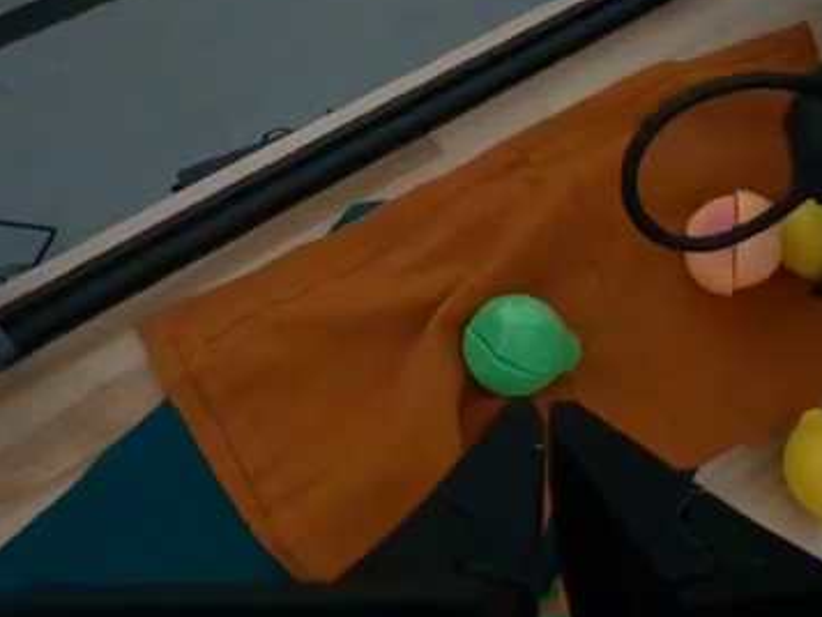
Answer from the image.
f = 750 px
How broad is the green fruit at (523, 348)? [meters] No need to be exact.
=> 0.05 meters
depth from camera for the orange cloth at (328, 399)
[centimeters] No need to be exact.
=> 37 centimeters
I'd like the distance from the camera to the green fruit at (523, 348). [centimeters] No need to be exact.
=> 35 centimeters
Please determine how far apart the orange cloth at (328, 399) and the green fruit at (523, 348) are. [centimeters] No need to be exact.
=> 10 centimeters
